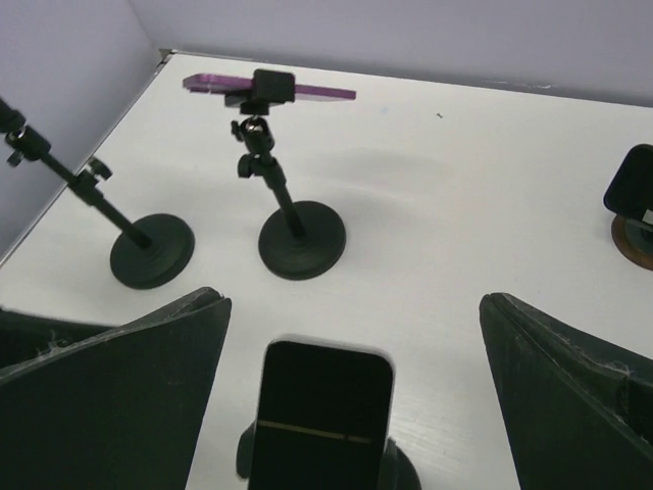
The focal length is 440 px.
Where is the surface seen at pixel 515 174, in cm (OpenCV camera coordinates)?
(24.9, -9.3, 55.9)

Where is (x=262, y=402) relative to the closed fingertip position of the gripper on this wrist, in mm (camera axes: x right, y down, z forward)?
(-43, 66, 88)

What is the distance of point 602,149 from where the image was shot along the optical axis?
0.552m

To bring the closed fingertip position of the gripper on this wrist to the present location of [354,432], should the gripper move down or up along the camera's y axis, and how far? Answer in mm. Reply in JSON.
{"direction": "down", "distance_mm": 80}

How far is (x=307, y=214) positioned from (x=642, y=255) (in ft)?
1.296

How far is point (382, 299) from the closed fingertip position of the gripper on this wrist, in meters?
0.367

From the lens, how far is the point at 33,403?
0.064 m

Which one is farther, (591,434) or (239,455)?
(239,455)

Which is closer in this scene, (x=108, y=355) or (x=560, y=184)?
(x=108, y=355)

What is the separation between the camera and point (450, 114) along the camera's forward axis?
2.086ft

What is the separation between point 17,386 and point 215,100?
0.751m

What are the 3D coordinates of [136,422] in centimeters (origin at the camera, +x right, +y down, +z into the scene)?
(-3.8, 3.6, 9.2)

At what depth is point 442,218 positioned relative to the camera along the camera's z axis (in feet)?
1.796

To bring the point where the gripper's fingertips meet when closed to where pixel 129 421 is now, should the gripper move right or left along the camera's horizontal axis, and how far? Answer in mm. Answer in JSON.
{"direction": "left", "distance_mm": 48}

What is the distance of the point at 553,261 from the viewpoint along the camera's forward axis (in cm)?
48.8

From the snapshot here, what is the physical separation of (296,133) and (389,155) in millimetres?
153

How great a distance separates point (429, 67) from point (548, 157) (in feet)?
0.800

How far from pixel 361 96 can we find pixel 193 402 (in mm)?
642

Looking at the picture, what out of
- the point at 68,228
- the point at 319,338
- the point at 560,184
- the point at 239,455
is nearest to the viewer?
the point at 239,455

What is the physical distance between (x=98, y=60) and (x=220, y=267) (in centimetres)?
47.8

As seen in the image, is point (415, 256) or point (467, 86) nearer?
point (415, 256)

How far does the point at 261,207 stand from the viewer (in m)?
0.615

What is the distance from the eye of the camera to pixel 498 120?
0.612 meters

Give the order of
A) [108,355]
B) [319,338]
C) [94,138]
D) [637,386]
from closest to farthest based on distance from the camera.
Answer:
[637,386], [108,355], [319,338], [94,138]

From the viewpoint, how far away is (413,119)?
2.117 ft

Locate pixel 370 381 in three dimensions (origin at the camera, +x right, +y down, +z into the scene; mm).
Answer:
(24, 71, 229)

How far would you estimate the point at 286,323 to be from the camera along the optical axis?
1.701 ft
